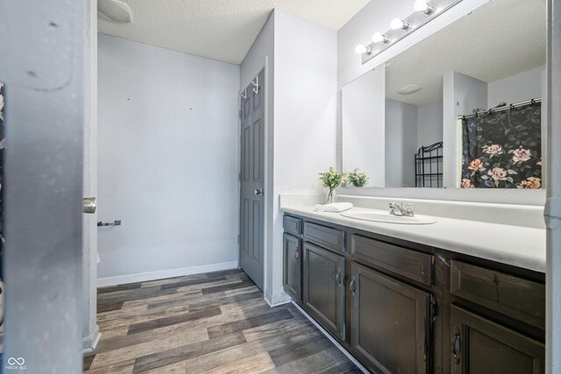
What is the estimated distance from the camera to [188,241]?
8.23 feet

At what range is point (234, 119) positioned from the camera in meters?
2.70

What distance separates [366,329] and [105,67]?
3.01m

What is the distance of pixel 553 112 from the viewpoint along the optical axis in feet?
1.07

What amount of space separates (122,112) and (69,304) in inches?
102

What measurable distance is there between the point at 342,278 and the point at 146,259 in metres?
2.05

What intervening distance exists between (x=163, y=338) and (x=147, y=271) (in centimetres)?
108

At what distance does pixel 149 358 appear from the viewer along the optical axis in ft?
4.25

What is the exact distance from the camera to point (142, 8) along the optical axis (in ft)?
6.15

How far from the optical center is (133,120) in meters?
2.29

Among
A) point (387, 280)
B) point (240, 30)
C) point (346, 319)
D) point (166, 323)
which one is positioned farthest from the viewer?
point (240, 30)

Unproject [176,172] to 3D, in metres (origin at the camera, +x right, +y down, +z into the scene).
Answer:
(-1.12, -0.16, 2.46)

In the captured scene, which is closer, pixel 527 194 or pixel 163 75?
pixel 527 194

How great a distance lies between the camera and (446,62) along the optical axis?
4.31 feet

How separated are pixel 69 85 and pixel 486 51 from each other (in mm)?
1653

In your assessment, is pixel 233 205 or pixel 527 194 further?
pixel 233 205

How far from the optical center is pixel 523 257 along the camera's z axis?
23.5 inches

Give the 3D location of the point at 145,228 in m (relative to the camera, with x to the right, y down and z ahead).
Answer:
(-1.38, 0.42, 2.35)

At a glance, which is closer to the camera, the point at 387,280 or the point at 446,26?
the point at 387,280

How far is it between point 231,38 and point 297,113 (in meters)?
1.09

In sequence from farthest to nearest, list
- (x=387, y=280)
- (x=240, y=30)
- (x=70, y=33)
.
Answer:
1. (x=240, y=30)
2. (x=387, y=280)
3. (x=70, y=33)

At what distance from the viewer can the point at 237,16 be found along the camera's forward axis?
1.96 m

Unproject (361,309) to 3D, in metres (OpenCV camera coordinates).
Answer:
(0.40, 0.60, 1.12)
